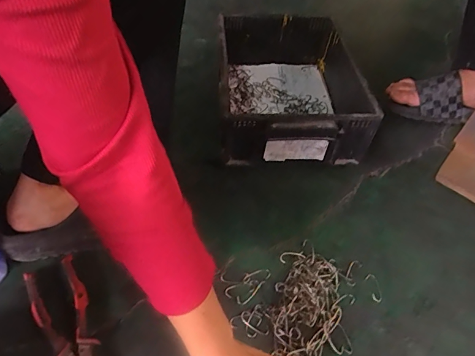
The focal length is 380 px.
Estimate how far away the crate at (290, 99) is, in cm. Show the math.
Edge pixels: (219, 108), (380, 109)
Actual size ≈ 31.0 cm
Size in pixels = √((380 - 219)² + (109 - 108)²) = 161 px
Distance = focal length × actual size / size in pixels = 380 × 31.0 / 161 = 73.2 cm
